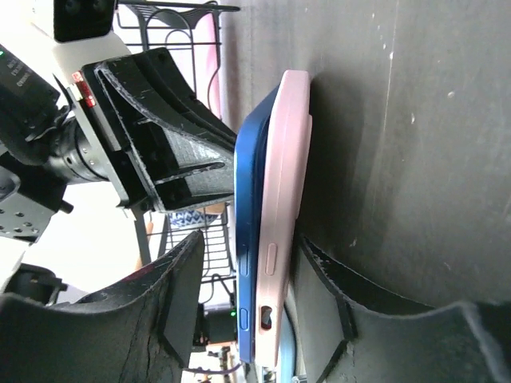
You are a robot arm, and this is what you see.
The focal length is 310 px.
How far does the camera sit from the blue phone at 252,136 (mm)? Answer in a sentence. Along the camera's viewing axis, the blue phone at 252,136 is 106 millimeters out.
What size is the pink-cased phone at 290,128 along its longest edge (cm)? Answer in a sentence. The object referred to as the pink-cased phone at 290,128 is roughly 13.2 centimeters long.
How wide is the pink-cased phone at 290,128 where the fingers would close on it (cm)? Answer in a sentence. Width-wise, the pink-cased phone at 290,128 comes in at 1.2 centimeters.
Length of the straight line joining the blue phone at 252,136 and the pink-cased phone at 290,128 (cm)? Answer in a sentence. From the blue phone at 252,136 to the pink-cased phone at 290,128 it is 1.4 centimeters.
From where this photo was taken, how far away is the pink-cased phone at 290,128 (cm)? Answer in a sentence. The depth of the pink-cased phone at 290,128 is 9.9 centimeters.
